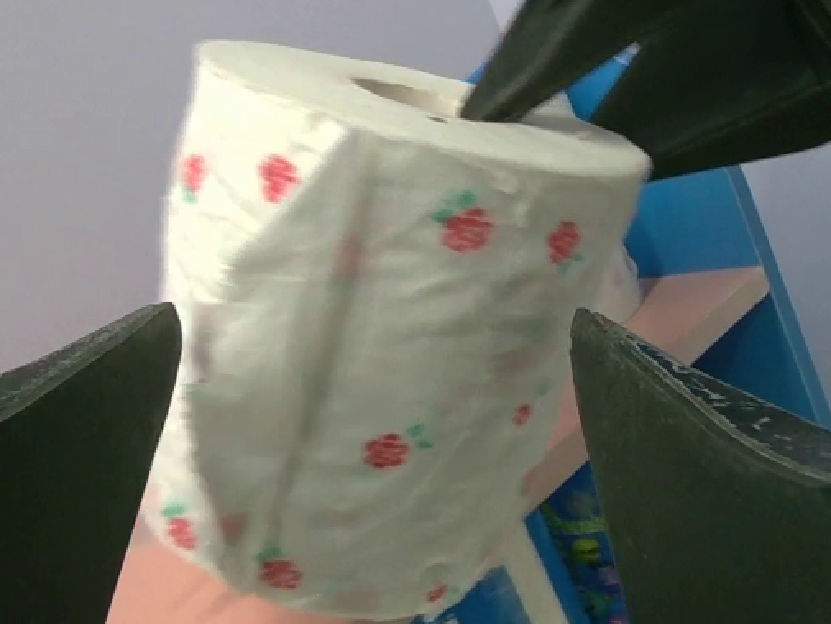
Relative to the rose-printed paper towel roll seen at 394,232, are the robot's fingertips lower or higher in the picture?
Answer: lower
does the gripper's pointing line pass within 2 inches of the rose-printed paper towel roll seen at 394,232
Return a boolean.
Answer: true
